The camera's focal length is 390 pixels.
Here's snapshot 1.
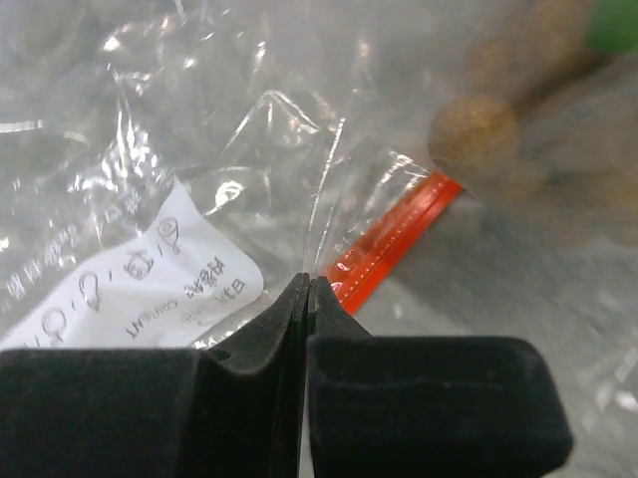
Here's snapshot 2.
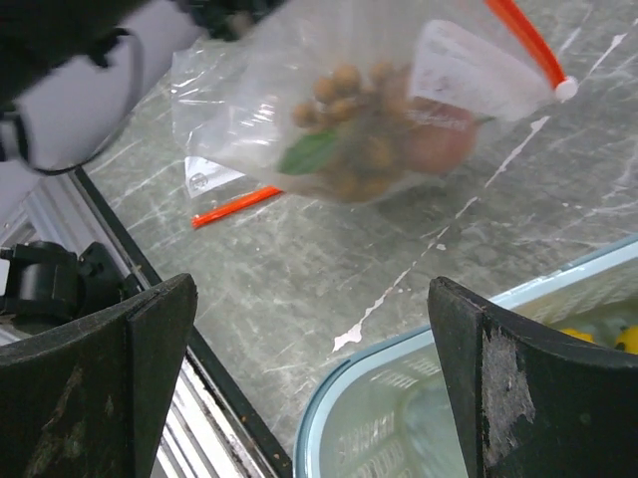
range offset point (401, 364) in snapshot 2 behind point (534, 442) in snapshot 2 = 162 millimeters.
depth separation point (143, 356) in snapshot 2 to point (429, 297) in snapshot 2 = 39 millimeters.
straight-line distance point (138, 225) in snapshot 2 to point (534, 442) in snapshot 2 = 559 millimeters.
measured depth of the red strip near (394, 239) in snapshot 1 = 159 millimeters.
